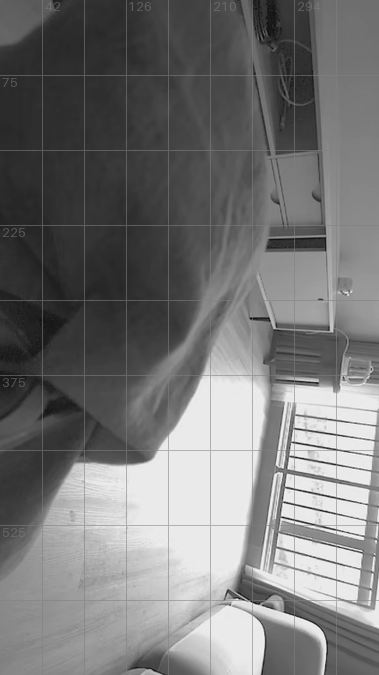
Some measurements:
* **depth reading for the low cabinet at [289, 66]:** 1.47 m
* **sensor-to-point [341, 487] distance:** 3.67 m
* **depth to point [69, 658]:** 1.15 m
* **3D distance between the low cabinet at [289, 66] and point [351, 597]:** 3.63 m
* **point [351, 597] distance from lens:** 3.36 m
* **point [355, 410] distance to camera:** 3.79 m
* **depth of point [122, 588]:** 1.43 m
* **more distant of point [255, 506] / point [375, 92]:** point [255, 506]
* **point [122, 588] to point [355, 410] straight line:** 2.90 m
